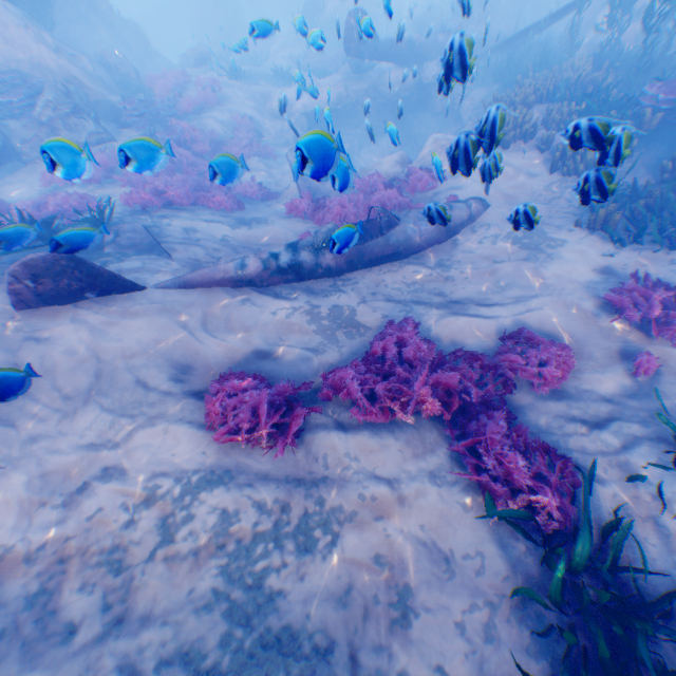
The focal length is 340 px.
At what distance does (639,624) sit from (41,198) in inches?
615

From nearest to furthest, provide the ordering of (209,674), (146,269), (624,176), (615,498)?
(209,674) → (615,498) → (146,269) → (624,176)

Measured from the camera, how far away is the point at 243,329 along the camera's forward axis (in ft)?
20.3

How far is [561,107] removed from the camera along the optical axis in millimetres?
10500

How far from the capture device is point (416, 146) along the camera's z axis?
18656 millimetres

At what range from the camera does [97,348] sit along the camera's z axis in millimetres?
5395

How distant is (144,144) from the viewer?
4.16 meters

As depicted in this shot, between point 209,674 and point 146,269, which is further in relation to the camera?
point 146,269

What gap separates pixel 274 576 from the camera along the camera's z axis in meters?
3.89

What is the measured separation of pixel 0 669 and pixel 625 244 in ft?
39.1

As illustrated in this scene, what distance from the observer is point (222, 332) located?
19.8ft

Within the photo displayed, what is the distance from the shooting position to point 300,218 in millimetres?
10195

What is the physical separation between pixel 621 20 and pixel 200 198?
1972cm

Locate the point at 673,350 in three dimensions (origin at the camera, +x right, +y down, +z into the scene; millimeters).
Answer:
(5430, 197, 5473)

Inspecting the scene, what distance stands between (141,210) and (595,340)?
11.6 meters

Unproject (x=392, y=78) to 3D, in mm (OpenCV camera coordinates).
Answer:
(2804, -13366, 17422)

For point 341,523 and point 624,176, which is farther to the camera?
point 624,176

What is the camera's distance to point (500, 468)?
441cm

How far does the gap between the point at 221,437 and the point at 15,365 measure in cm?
346

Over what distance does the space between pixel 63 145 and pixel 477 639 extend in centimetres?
668

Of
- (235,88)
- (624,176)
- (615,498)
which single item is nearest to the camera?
(615,498)

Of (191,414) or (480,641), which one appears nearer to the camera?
(480,641)

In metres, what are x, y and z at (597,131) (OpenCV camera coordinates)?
(3.17, -2.52, 4.13)
